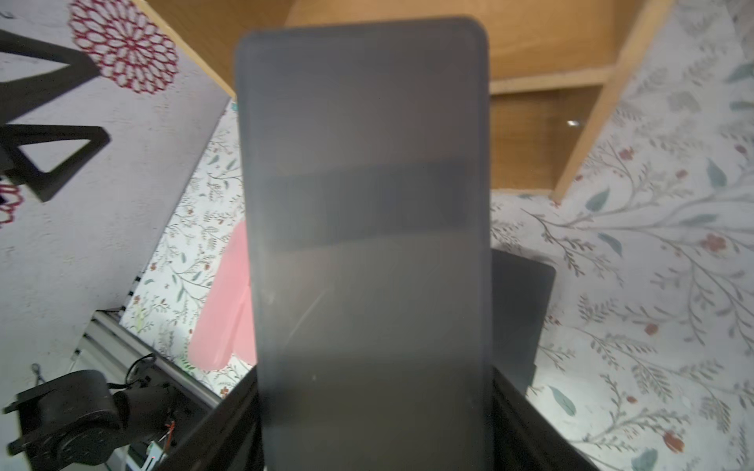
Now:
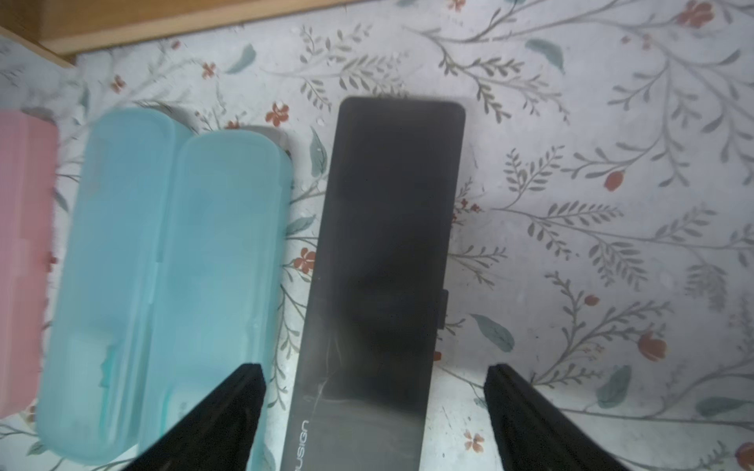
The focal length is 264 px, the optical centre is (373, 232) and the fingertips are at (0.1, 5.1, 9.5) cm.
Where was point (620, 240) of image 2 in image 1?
[653, 367]
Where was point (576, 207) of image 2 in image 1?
[624, 339]
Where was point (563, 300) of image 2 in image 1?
[611, 394]
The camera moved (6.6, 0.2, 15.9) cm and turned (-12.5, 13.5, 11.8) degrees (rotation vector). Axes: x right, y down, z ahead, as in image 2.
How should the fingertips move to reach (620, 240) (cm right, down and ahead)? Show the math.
Same point in image 1: (653, 367)
Lens distortion: small
With the camera's turn undone = (653, 367) rotated by (12.5, -13.5, -11.8) degrees = (546, 244)
Disparity in x = 546 − 620 = -74 px
Pixels from centre = 546 − 373 = 173 px
Depth = (focal length × move right − pixels from centre × move ahead) ÷ disparity = (264 × 6.6 − 173 × 15.9) ÷ (-74) = (1742.4 − 2750.7) ÷ (-74) = -1008.3 ÷ (-74) = 13.6 cm
Right of the camera = (x − centre x) × depth ÷ focal length = (620 − 373) × 13.6 ÷ 264 = 12.7 cm
Down from the camera = (y − centre y) × depth ÷ focal length = (240 − 232) × 13.6 ÷ 264 = 0.4 cm
Offset = (right, down, depth) − fingertips = (12.7, 0.4, 13.6) − (0.1, 5.1, 9.5) = (12.6, -4.7, 4.1) cm
Would closing now pinch that exact spot? no
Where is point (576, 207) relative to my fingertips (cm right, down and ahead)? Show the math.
Same point in image 1: (624, 339)
Lens distortion: small
With the camera's turn undone = (624, 339) rotated by (12.5, -13.5, -11.8) degrees = (527, 228)
Disparity in x = 527 − 576 = -49 px
Pixels from centre = 527 − 373 = 154 px
Depth = (focal length × move right − pixels from centre × move ahead) ÷ disparity = (264 × 6.6 − 154 × 15.9) ÷ (-49) = (1742.4 − 2448.6) ÷ (-49) = -706.2 ÷ (-49) = 14.4 cm
Right of the camera = (x − centre x) × depth ÷ focal length = (576 − 373) × 14.4 ÷ 264 = 11.1 cm
Down from the camera = (y − centre y) × depth ÷ focal length = (207 − 232) × 14.4 ÷ 264 = -1.4 cm
Offset = (right, down, depth) − fingertips = (11.1, -1.4, 14.4) − (0.1, 5.1, 9.5) = (11.0, -6.5, 4.9) cm
Would closing now pinch that exact spot? no
